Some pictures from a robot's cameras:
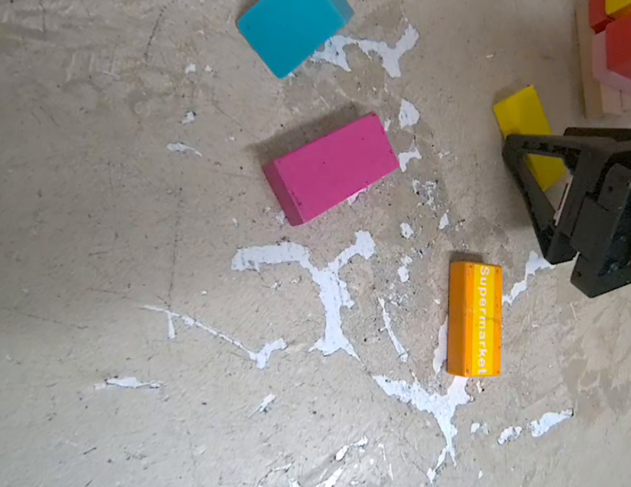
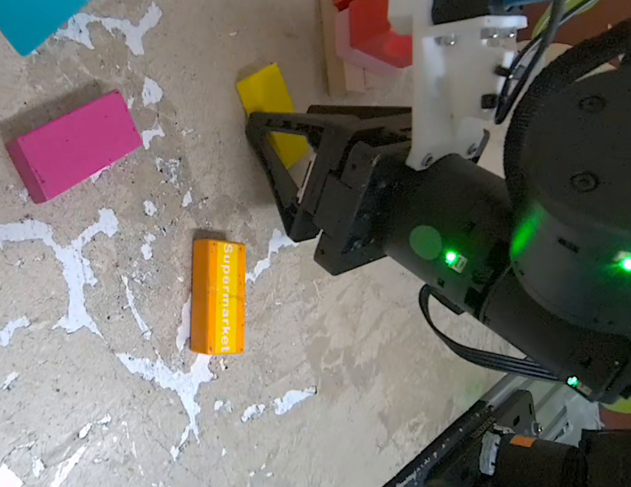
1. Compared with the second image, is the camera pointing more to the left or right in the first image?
left
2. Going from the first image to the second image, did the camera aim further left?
no
